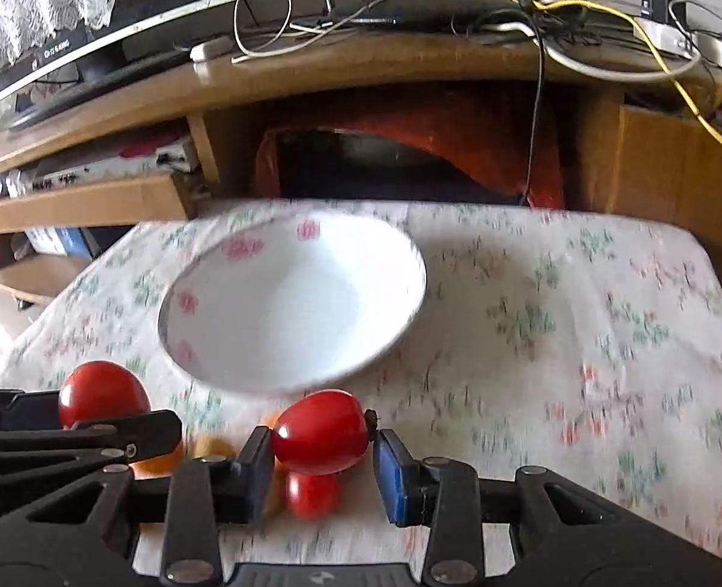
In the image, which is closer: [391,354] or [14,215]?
[391,354]

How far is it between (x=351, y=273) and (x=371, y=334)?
0.219 ft

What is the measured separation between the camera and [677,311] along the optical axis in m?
0.256

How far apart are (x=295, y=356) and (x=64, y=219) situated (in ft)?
1.502

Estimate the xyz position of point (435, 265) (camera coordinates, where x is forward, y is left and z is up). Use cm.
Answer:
(33.8, -5.7, 2.2)

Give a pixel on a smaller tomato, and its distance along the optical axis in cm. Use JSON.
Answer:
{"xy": [321, 432], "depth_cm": 13.2}

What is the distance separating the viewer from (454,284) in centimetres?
31.9

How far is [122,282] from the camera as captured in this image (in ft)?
1.245

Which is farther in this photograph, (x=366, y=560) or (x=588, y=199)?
(x=588, y=199)

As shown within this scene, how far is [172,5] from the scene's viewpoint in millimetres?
516

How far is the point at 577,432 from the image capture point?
0.213 metres

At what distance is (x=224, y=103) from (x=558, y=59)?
0.995 ft

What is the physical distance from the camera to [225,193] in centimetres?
48.4

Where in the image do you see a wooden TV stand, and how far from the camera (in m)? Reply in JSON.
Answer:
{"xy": [258, 80], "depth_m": 0.366}

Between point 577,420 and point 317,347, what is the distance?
0.166 metres

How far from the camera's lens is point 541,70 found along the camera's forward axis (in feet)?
1.042

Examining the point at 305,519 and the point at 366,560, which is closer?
the point at 366,560

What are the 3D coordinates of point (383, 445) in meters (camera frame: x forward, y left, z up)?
(0.121, -0.007, -0.042)

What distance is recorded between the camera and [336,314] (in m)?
0.308
